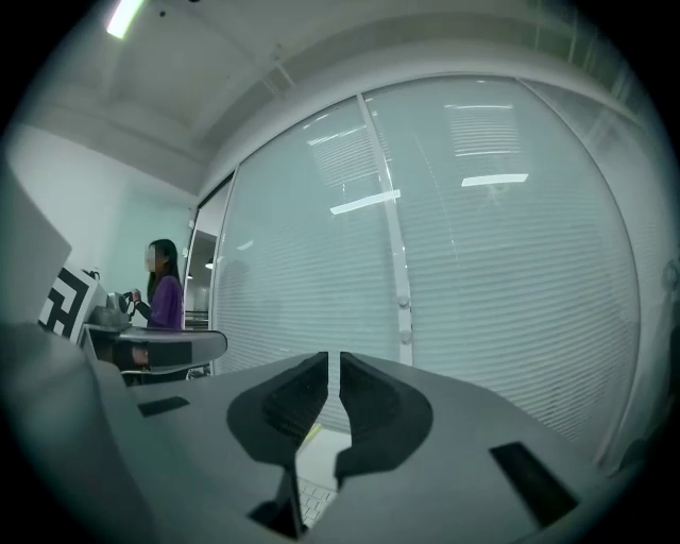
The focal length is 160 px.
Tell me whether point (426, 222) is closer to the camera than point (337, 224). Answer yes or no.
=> Yes
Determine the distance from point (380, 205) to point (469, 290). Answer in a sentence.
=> The distance from point (380, 205) to point (469, 290) is 12.5 inches.
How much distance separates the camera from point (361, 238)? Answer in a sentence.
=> From the lens, point (361, 238) is about 17.4 inches away.
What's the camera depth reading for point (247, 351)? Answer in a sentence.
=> Looking through the camera, point (247, 351) is about 22.9 inches away.
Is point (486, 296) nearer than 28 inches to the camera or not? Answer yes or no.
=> Yes
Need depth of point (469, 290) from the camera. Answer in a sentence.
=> Relative to the camera, point (469, 290) sits at a depth of 12.2 inches.
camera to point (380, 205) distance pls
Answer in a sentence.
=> From where the picture was taken, point (380, 205) is about 17.0 inches away.
